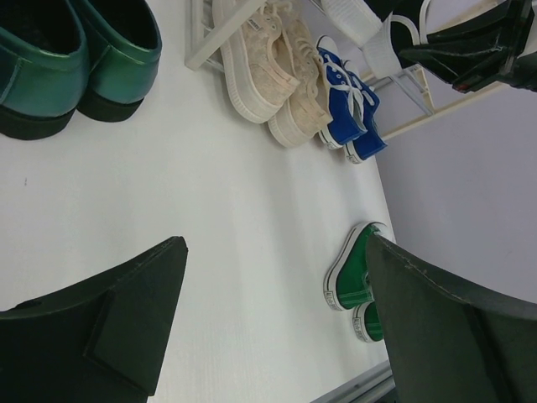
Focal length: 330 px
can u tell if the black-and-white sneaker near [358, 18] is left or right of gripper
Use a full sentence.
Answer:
In this image, the black-and-white sneaker near [358, 18] sits on the gripper's right.
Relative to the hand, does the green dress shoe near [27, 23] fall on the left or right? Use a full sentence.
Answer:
In the photo, the green dress shoe near [27, 23] is found to the left of the gripper.
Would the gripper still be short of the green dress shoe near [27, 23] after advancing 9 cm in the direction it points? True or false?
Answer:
True
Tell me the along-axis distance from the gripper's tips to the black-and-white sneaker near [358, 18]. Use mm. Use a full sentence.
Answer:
Along the gripper's pointing direction, the black-and-white sneaker near [358, 18] lies ahead of the fingertips by 310 mm.
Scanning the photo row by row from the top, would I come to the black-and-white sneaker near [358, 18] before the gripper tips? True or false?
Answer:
True.
